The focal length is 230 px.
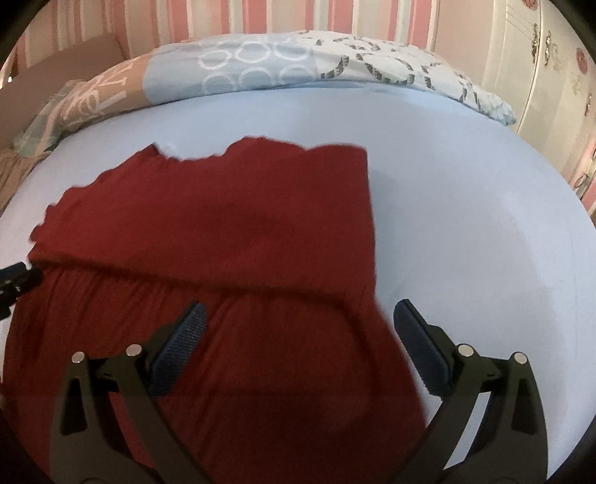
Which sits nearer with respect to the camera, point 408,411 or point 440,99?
point 408,411

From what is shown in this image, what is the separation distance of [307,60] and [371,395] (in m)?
0.62

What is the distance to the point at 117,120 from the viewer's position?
462 millimetres

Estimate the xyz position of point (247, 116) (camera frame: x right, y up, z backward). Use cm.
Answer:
(-8.7, 21.0, -35.2)

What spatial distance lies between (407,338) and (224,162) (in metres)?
0.23

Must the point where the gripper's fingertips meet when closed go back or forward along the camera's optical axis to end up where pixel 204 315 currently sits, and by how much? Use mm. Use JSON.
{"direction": "back", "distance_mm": 26}

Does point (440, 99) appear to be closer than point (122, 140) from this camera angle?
No

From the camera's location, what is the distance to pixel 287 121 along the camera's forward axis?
0.33m

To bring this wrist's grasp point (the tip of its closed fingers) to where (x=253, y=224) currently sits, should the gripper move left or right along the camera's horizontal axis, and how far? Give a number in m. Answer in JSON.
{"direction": "left", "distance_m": 0.033}

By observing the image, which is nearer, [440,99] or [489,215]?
[489,215]

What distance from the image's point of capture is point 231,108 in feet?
1.28

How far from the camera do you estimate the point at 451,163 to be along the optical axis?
0.27 metres

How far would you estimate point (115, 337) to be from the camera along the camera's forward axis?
108mm

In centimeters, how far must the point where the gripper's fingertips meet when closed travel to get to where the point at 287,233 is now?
4.7

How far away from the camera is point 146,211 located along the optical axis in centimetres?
17.6

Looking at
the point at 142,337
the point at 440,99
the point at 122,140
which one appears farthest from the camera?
the point at 440,99

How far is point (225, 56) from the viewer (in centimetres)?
43.2

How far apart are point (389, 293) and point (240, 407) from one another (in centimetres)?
11.9

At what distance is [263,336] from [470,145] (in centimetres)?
45.8

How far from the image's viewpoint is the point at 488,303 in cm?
13.3

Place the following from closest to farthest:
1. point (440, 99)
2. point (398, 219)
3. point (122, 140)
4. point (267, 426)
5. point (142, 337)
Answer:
point (267, 426) → point (142, 337) → point (398, 219) → point (122, 140) → point (440, 99)

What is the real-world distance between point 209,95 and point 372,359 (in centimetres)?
63.1

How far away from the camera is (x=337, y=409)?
0.303ft

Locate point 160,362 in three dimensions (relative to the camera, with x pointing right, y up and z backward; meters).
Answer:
(-0.048, -0.043, -0.061)

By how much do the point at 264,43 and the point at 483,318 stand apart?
0.68 metres

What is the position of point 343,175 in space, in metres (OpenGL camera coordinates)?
(0.037, 0.052, -0.184)

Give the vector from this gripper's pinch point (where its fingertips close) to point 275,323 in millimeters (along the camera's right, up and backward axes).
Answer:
(-14, -12, 4)
